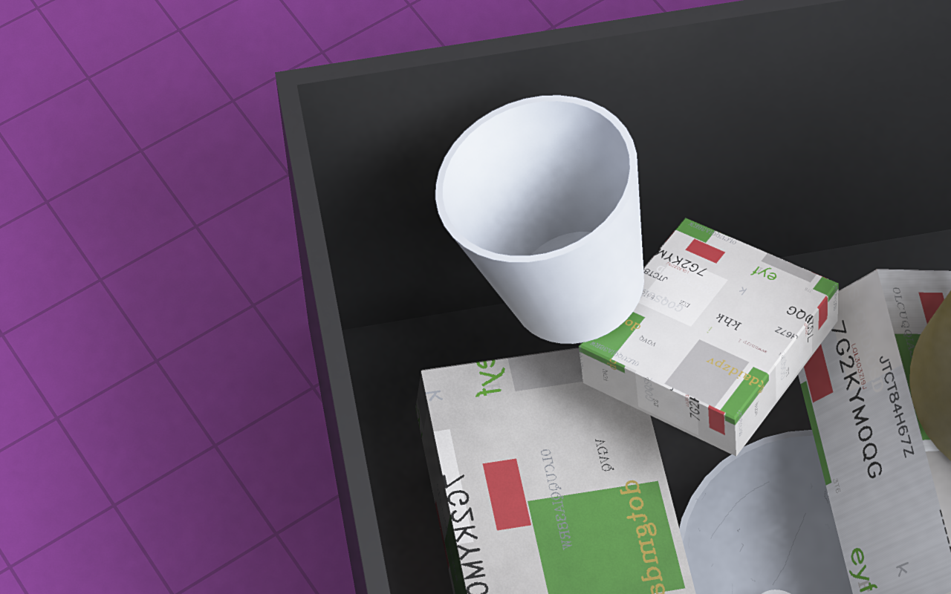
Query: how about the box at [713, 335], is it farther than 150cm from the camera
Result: No.
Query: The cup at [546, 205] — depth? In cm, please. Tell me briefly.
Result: I'd estimate 95.0cm.
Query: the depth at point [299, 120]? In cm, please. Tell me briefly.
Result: 90.6cm.
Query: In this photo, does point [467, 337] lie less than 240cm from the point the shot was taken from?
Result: Yes.
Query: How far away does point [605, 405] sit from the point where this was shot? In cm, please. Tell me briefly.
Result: That's 99.6cm.
